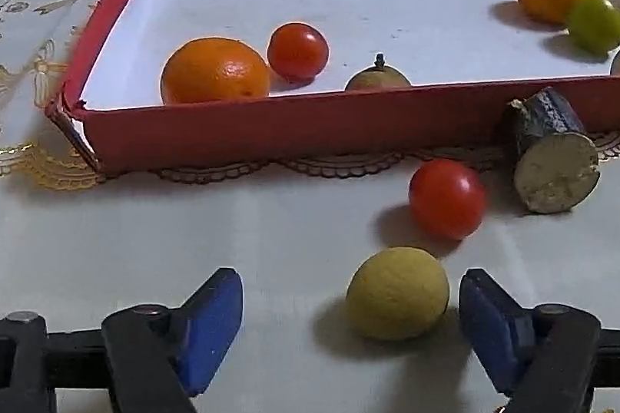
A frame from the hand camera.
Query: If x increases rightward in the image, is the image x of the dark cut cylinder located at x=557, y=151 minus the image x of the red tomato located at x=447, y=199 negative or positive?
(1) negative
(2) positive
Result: (2) positive
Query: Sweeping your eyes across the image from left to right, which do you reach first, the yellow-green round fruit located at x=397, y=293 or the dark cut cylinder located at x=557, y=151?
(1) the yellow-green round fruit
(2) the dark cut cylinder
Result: (1) the yellow-green round fruit
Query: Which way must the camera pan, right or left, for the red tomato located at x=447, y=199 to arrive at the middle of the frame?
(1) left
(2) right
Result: (2) right
